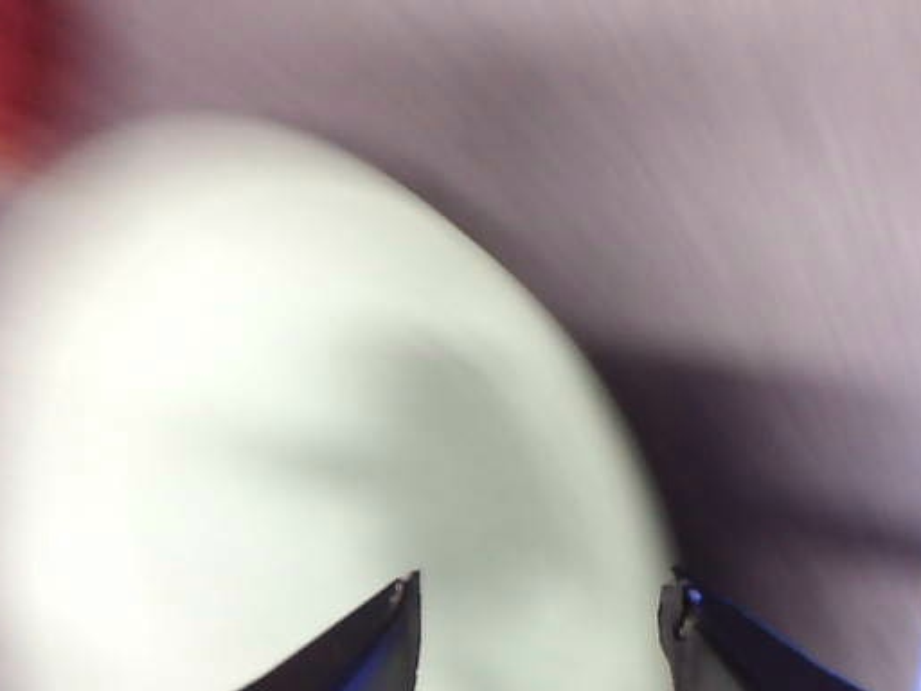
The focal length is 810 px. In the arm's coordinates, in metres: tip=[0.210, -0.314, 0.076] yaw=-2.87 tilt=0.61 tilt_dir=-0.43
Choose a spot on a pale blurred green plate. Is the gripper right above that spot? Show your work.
Pale blurred green plate: at (281, 452)
Where the gripper would land: (543, 598)
Error right in the image ≈ -0.103 m
Error up in the image ≈ 0.025 m
Image right, in the arm's axes = (cos(yaw), sin(yaw)) = (cos(-2.87), sin(-2.87)) = (-0.963, -0.268)
Image up, in the arm's axes = (-sin(yaw), cos(yaw)) = (0.268, -0.963)
Move = error right × image right + error up × image up = -0.103 × (-0.963, -0.268) + 0.025 × (0.268, -0.963) = (0.106, 0.004) m
Target = tip + move = (0.210, -0.314) + (0.106, 0.004) = (0.316, -0.310) m
Distance to move = √(0.106² + 0.004²) = 0.106 m
Lined up (within 0.02 m)? 0.106 ≥ 0.02, so no
